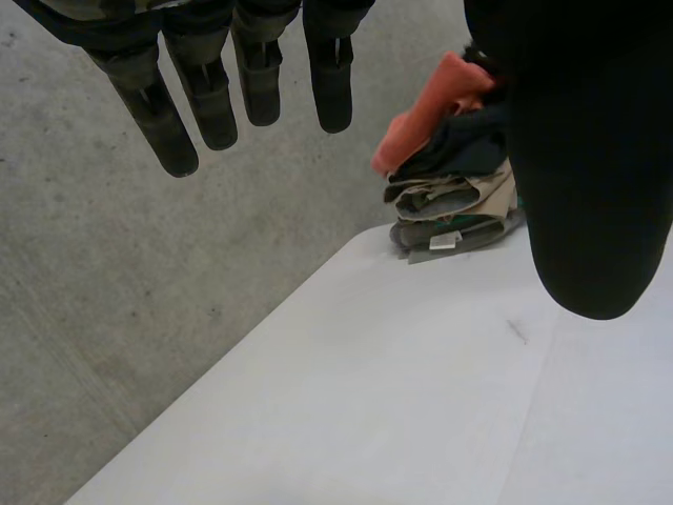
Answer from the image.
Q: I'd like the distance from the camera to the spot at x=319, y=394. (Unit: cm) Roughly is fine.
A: 48 cm.
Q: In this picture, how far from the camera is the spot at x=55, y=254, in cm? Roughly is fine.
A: 58 cm.
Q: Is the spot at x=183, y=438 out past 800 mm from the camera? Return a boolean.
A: False
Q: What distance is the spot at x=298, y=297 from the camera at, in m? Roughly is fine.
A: 0.83 m.
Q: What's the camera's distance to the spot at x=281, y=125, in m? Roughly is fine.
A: 0.91 m.
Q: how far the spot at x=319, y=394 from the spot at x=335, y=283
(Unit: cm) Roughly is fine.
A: 32 cm.
